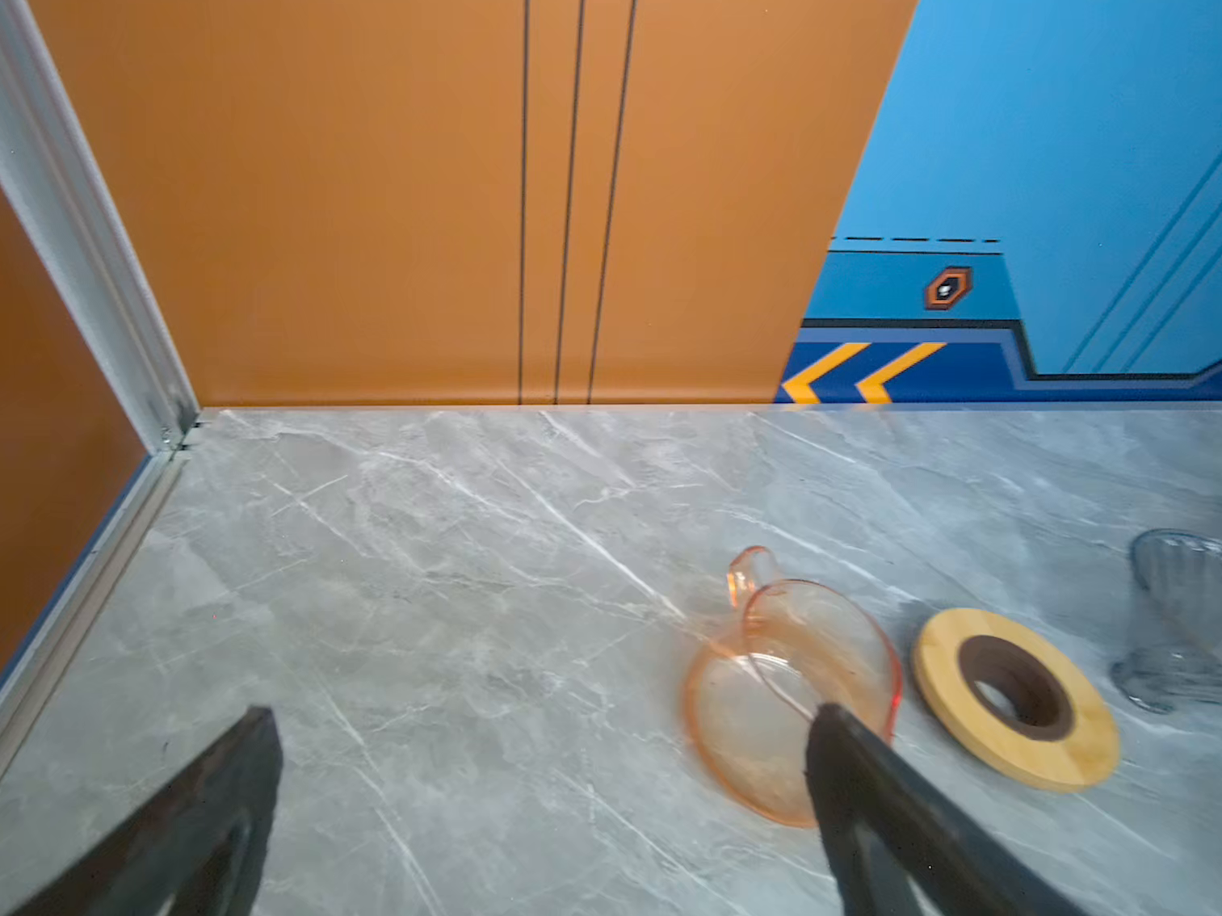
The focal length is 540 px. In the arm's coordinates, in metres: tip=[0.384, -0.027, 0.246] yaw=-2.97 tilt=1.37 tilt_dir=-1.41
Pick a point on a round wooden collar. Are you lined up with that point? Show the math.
Round wooden collar: at (1048, 741)
Spot straight below the gripper: below the picture
Error right in the picture ≈ 0.293 m
Error up in the picture ≈ 0.090 m
Picture right, in the arm's axes = (cos(yaw), sin(yaw)) = (cos(-2.97), sin(-2.97)) = (-0.985, -0.171)
Picture up, in the arm's axes = (-sin(yaw), cos(yaw)) = (0.171, -0.985)
Move = error right × picture right + error up × picture up = 0.293 × (-0.985, -0.171) + 0.090 × (0.171, -0.985) = (-0.273, -0.139) m
Target = tip + move = (0.384, -0.027) + (-0.273, -0.139) = (0.111, -0.166) m
Length of the move = √((-0.273)² + (-0.139)²) = 0.306 m
Lined up (within 0.02 m)? 0.306 ≥ 0.02, so no
